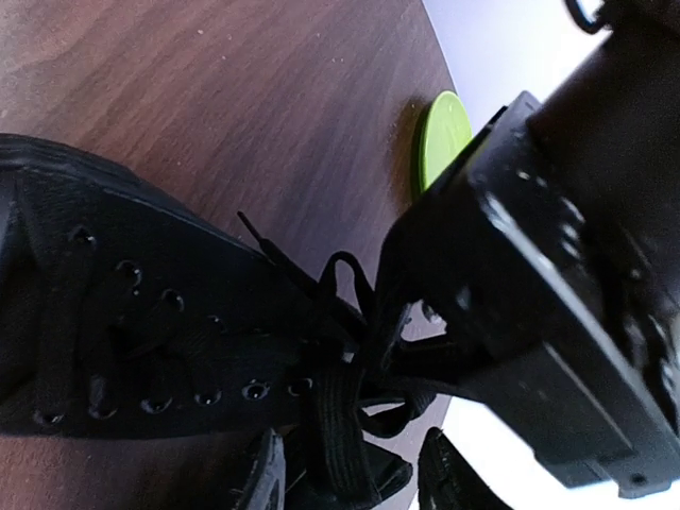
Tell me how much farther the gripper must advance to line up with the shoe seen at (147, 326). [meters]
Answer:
About 0.010 m
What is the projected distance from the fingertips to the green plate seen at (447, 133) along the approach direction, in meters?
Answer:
About 0.311 m
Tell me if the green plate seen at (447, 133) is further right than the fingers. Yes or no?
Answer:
Yes
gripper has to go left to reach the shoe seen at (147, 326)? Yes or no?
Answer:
Yes
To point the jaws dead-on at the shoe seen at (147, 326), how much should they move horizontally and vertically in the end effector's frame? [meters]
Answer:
0.057 m left, 0.033 m up
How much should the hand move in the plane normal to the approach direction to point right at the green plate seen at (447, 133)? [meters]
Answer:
0.104 m right, 0.060 m up
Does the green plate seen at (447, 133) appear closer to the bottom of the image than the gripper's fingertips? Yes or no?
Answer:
No
